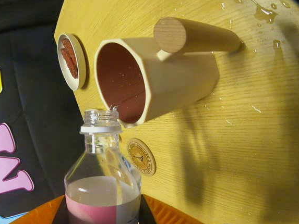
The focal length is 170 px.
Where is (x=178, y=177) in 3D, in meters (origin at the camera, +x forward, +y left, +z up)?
(0.302, -0.062, -0.139)

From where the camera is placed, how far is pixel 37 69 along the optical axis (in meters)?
0.658

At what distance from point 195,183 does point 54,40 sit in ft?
3.110

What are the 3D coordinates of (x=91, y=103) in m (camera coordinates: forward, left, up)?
(0.524, 0.185, 0.032)

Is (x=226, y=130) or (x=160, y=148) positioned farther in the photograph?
(x=160, y=148)

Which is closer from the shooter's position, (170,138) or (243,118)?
(243,118)

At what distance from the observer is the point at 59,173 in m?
0.591

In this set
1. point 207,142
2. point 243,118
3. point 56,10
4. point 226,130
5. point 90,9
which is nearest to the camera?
point 243,118

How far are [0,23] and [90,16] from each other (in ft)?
2.213

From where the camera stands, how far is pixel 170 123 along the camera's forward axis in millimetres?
293

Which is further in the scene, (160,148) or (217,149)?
(160,148)

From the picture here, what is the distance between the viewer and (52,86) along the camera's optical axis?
676 millimetres

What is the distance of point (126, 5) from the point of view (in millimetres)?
281

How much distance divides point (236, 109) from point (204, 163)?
115 millimetres

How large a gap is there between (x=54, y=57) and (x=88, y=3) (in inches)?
18.60

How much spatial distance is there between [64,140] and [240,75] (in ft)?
2.230

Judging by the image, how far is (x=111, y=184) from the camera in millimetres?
101

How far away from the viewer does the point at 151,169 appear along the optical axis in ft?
1.155

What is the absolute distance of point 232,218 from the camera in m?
0.211

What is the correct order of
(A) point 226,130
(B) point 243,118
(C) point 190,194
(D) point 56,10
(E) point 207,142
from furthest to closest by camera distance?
(D) point 56,10 > (C) point 190,194 > (E) point 207,142 > (A) point 226,130 > (B) point 243,118

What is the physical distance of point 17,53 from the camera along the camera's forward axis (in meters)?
0.620

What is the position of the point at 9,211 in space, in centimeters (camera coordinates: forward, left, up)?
(41.6, 56.5, -48.2)

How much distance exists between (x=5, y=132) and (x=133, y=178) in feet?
2.304
